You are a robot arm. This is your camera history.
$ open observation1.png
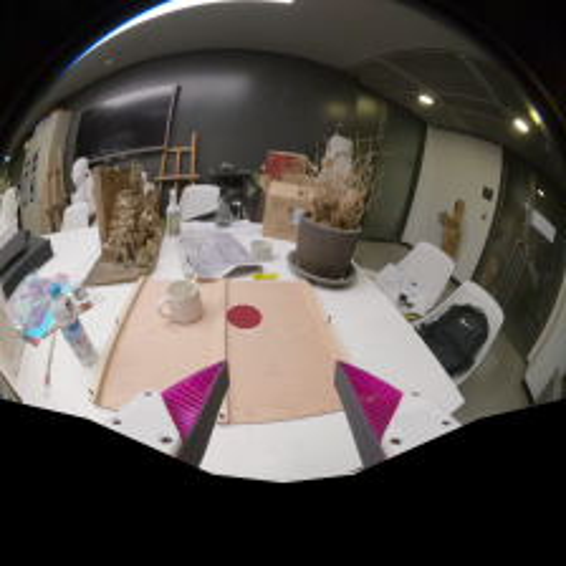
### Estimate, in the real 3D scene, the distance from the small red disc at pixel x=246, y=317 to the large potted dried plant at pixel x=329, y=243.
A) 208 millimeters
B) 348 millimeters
B

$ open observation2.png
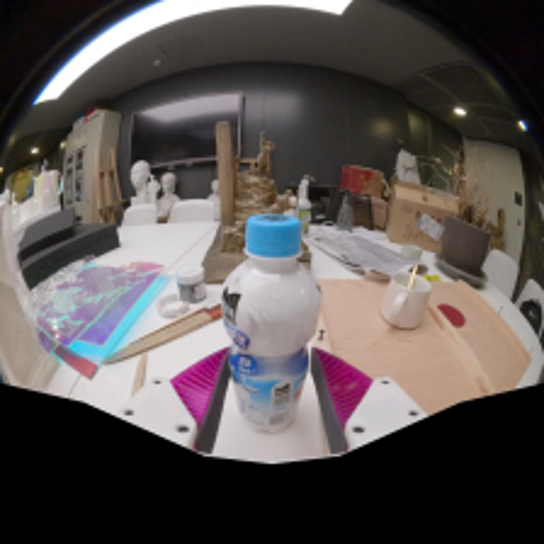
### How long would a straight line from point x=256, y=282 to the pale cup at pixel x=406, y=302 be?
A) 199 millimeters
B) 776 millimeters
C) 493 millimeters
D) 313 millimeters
D

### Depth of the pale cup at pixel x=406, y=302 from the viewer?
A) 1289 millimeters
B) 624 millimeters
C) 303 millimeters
C

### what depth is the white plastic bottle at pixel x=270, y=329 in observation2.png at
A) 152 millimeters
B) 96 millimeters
B

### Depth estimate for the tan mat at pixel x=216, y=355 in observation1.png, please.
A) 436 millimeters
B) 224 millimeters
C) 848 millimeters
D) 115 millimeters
A

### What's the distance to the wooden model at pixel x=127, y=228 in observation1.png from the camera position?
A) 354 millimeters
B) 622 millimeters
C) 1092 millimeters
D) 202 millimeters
B

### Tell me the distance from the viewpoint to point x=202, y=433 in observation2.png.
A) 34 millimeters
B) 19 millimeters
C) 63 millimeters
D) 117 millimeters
C

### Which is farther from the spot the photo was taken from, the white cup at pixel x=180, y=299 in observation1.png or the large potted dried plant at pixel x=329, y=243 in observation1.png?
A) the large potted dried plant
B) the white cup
A

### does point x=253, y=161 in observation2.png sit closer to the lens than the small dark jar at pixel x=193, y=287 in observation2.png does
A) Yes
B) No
B

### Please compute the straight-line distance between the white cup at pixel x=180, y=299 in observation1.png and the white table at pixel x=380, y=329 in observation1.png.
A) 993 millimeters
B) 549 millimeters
B

